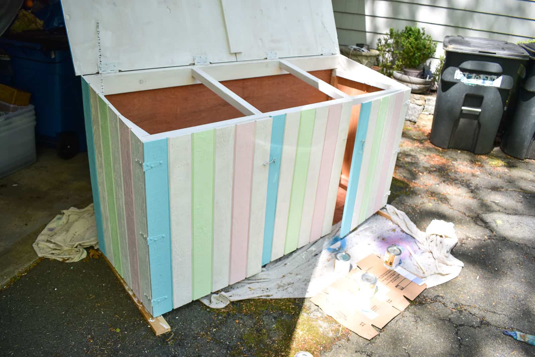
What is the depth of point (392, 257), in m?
3.141
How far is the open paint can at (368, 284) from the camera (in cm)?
280.7
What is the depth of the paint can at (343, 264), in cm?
304.7
